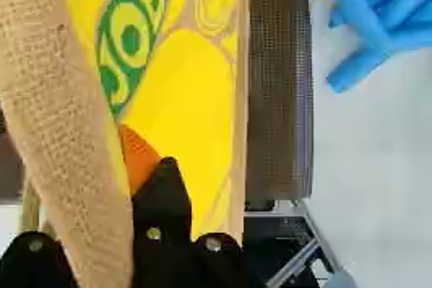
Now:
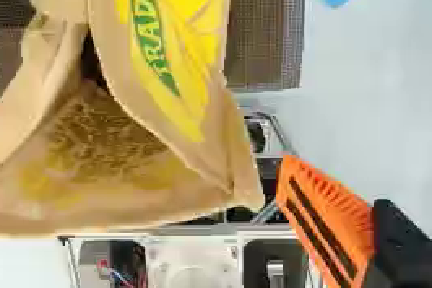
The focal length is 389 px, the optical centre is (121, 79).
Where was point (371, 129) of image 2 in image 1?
[382, 213]
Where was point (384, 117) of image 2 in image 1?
[394, 202]
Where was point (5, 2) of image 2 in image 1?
hidden
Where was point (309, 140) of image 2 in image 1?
[320, 223]
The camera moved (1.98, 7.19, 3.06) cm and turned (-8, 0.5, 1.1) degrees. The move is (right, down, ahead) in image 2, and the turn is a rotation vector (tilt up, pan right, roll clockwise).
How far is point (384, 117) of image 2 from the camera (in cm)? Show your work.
Match in image 1: (394, 202)
Lens distortion: small
Without the rotation = (394, 202) rotated by (8, -0.5, -1.1) degrees = (382, 139)
Shift in y = 139 - 117 = 22 px
Pixels from centre = 139 - 79 = 60 px
Depth = (focal length × move down - pixels from centre × move ahead) / shift = (389 × 7.19 - 60 × 3.06) / 22 = (2796.91 - 183.6) / 22 = 2613.31 / 22 = 118.8 cm
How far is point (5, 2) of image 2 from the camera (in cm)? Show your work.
Match in image 1: hidden, so can't triangulate
Depth ≈ 51.5 cm
